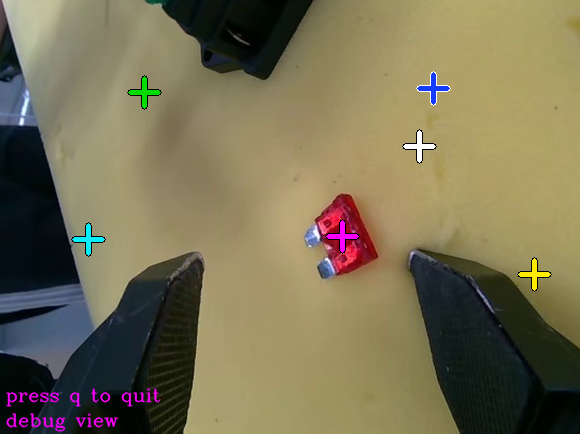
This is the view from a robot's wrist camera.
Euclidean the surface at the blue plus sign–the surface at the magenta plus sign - 4.1cm.
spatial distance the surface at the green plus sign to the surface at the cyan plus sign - 9.3cm.
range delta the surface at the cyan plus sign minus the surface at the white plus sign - 13.1cm.
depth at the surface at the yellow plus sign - 8.1cm.
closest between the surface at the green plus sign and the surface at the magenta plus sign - The surface at the magenta plus sign.
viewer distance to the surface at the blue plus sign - 10.0cm.
